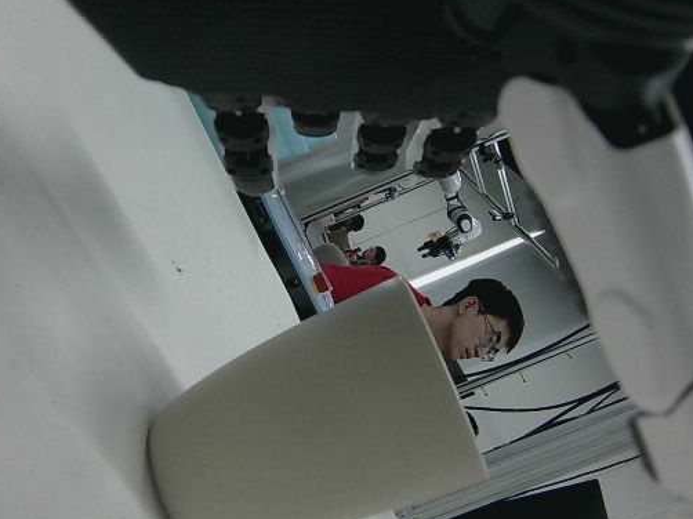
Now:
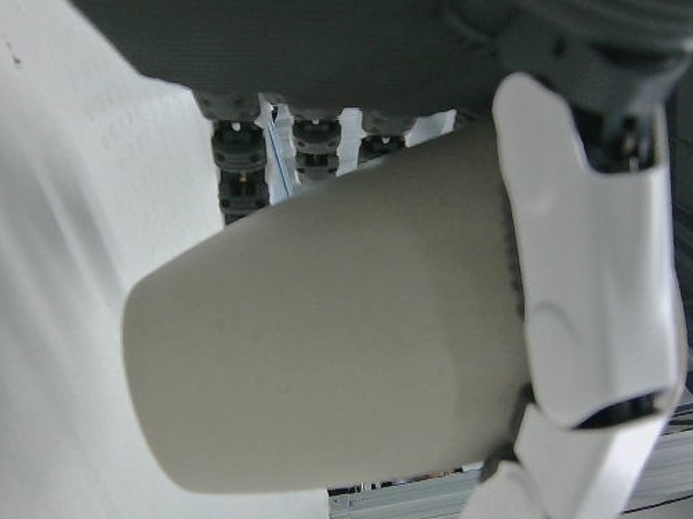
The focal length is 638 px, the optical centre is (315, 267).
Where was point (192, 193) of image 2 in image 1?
[257, 285]
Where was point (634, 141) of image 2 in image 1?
on the gripper
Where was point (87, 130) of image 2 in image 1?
[211, 288]
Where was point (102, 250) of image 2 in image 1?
hidden
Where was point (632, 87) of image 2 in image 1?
on the gripper
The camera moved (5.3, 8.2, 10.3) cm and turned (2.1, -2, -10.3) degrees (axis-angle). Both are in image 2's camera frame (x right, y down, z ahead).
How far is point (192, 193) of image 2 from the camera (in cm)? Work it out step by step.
Same point in image 1: (257, 285)
Lens distortion: small
With the camera's turn undone = (257, 285) rotated by (-2.1, 2, 10.3) degrees = (275, 300)
Shift in y = 300 - 193 = 107 px
Pixels from centre = 300 - 267 = 33 px
Depth = (focal length * move down - pixels from centre * move ahead) / shift = (638 * 8.2 - 33 * 10.3) / 107 = (5231.6 - 339.9) / 107 = 4891.7 / 107 = 45.7 cm
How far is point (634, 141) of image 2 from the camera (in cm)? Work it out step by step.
Same point in image 1: it moves with the camera, so can't triangulate
Depth by eye ~ 7.2 cm
